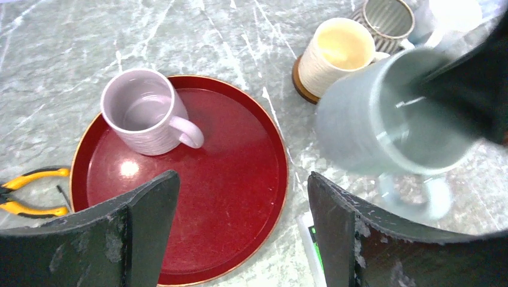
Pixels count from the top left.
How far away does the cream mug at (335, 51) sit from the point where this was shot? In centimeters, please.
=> Approx. 41.4 centimeters.
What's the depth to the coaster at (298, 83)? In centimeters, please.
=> Approx. 44.1 centimeters.
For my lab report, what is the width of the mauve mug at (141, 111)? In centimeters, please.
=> Approx. 8.9 centimeters.
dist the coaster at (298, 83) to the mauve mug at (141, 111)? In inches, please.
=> Approx. 10.2 inches.
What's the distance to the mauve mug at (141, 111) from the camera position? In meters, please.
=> Approx. 0.403 meters.
